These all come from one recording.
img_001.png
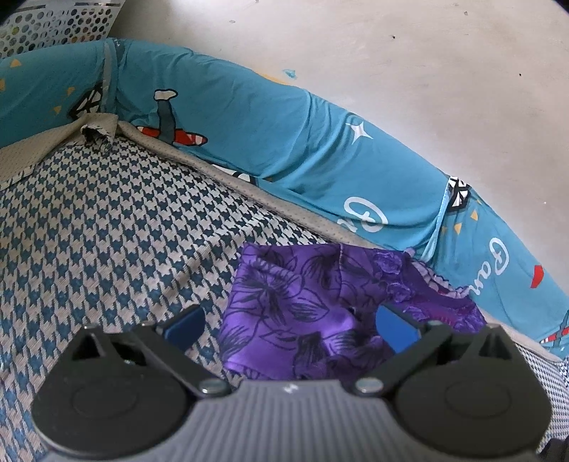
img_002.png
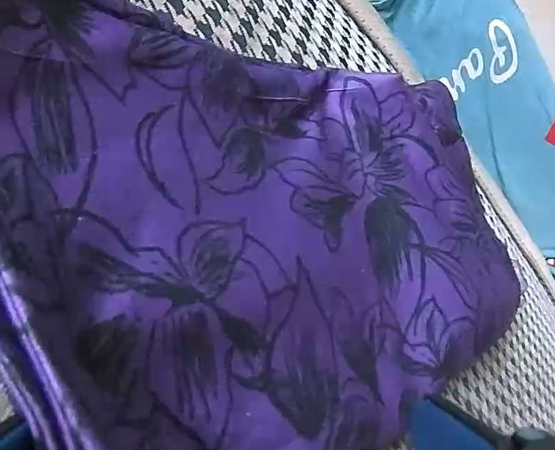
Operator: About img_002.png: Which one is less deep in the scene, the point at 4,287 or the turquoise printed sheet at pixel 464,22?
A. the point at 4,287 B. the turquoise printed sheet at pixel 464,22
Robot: A
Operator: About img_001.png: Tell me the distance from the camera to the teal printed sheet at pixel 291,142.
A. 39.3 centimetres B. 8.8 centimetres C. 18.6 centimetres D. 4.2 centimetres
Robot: A
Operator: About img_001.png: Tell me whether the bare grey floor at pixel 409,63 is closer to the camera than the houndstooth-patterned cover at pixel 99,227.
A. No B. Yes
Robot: A
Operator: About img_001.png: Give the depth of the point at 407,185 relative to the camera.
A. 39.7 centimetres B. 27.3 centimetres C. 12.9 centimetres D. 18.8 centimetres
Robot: A
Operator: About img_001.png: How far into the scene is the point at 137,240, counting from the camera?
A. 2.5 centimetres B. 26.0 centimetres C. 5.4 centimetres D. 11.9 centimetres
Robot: B
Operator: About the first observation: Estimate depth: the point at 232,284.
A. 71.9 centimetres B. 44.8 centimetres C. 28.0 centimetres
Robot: C
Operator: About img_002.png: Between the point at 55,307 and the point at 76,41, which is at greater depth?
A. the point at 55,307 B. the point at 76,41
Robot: B
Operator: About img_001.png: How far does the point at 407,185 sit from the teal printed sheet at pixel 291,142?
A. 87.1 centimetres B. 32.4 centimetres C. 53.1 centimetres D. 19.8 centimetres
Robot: D
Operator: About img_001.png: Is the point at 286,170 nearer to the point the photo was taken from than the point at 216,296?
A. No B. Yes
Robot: A
